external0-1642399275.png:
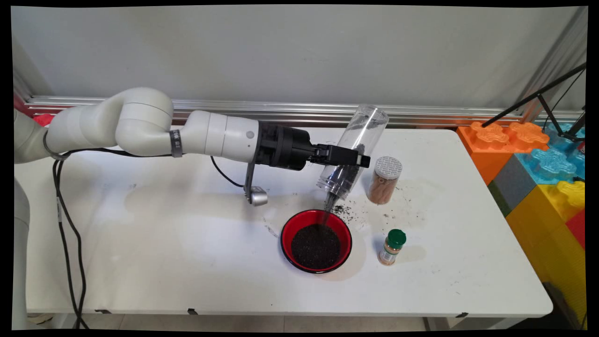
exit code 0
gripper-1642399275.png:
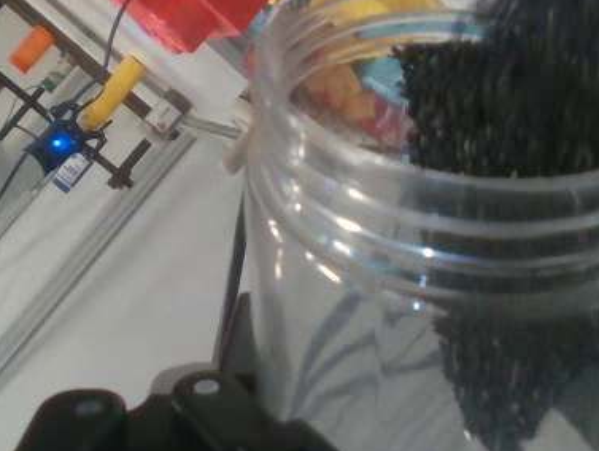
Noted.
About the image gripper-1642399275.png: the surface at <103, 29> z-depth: 1.85 m
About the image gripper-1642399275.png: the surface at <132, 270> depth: 2.36 m
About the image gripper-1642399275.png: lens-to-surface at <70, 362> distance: 2.29 m
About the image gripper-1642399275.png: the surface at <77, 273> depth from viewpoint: 2.55 m
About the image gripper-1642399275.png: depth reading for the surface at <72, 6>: 1.90 m
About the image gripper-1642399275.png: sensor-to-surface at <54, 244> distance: 2.84 m
